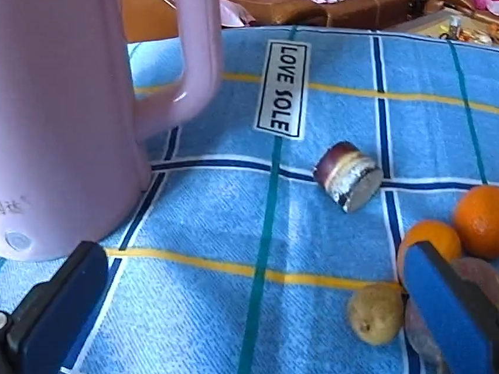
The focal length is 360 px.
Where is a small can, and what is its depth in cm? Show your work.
Pixel: (350, 176)
Edge pixels: (329, 194), (368, 155)
Apparent size = √((368 − 329)² + (194 − 155)²) = 55 px
True size ≈ 3.3 cm
Depth = focal length × true size / apparent size = 360 × 3.3 / 55 = 21.6 cm
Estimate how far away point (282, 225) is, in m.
0.20
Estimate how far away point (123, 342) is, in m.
0.14
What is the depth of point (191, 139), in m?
0.25
